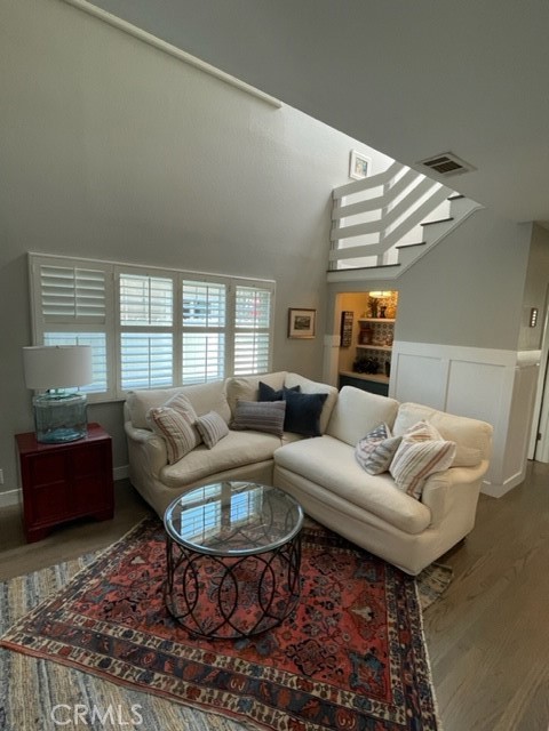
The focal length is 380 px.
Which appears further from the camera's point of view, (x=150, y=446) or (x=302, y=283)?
(x=302, y=283)

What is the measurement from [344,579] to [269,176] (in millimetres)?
3909

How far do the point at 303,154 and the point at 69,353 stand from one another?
3494 mm

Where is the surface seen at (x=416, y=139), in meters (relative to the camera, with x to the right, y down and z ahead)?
(0.73, -1.16, 1.92)

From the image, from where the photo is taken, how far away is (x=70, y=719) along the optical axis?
1460 mm

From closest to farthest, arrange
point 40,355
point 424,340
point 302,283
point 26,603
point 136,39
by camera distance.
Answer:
point 26,603 → point 40,355 → point 136,39 → point 424,340 → point 302,283

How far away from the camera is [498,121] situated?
1697mm

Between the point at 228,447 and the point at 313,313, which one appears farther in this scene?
the point at 313,313

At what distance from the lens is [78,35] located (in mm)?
2844

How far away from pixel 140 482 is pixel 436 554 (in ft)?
7.42

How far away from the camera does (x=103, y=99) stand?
9.87ft

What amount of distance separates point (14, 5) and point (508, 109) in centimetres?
326

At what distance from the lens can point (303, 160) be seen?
4.44 meters

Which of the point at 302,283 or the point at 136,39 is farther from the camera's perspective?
the point at 302,283

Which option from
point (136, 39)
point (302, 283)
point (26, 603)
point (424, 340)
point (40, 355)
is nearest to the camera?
point (26, 603)

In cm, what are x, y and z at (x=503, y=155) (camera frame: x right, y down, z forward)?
(123, -112, 201)

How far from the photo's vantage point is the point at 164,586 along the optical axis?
2164 mm

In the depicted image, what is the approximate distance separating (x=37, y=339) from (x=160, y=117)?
2196mm

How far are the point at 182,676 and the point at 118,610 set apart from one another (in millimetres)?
543

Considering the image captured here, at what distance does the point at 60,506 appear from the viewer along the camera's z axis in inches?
104

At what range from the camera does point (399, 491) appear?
7.86ft

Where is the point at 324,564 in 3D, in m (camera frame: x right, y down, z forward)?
(0.32, 1.29, 2.43)

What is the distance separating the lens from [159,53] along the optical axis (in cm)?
322
